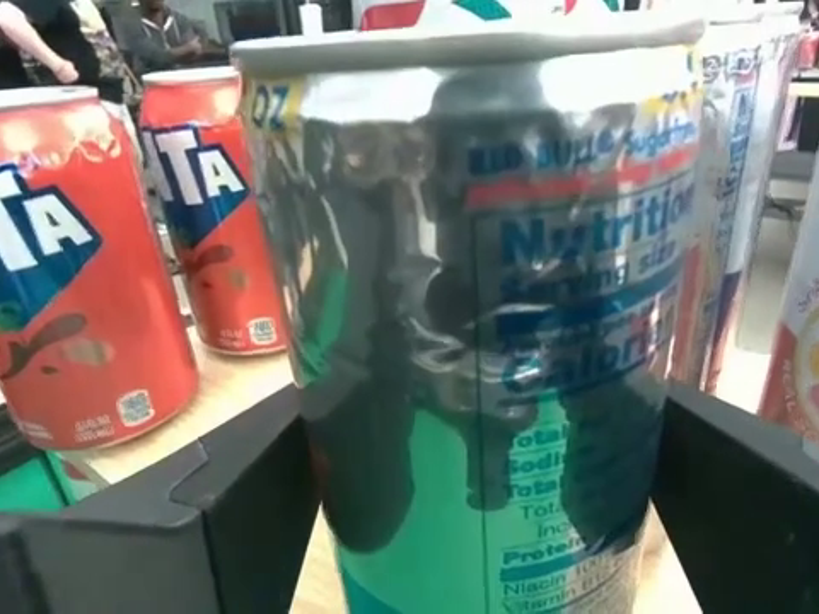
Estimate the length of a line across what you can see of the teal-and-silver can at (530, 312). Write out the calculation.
Real size ~ 5.1 cm
Endpoints: (287, 312), (676, 312)
Apparent size = 676 - 287 = 389 px
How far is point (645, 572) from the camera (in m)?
0.15
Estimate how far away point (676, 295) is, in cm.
7.5
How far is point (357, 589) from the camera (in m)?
0.09
